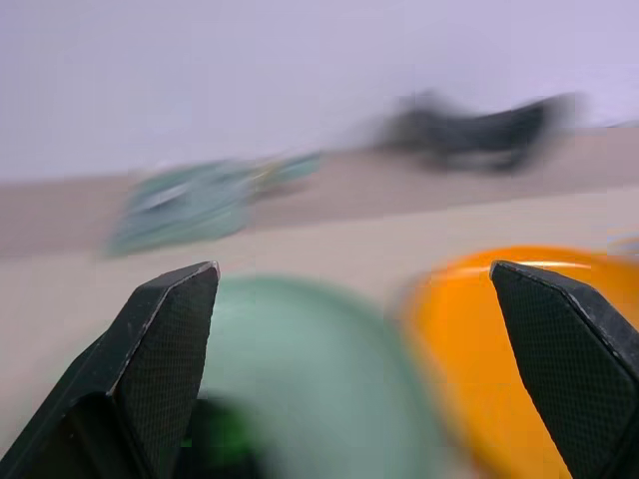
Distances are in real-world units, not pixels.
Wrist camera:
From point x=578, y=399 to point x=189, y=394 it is 72 mm.
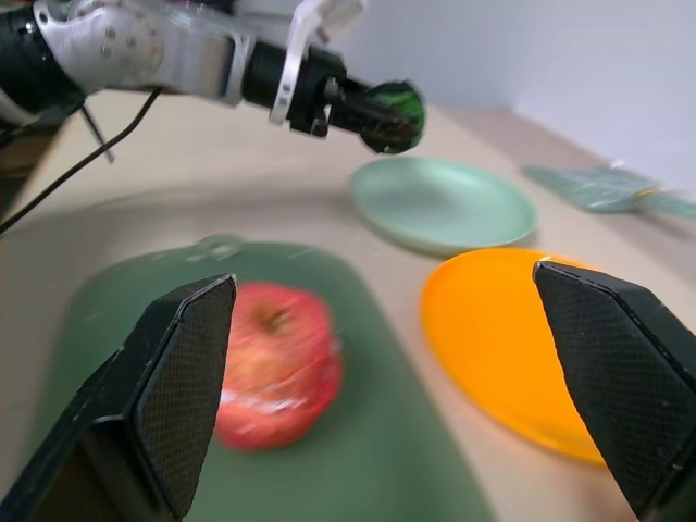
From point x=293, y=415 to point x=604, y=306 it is 154 mm.
